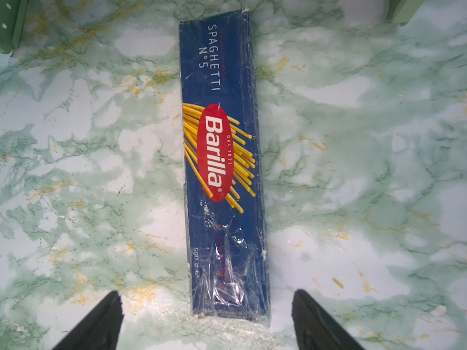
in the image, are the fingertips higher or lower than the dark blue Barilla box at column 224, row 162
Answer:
lower
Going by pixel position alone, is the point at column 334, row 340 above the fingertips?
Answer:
no
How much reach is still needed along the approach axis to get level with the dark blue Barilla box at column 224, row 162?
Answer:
0.107m
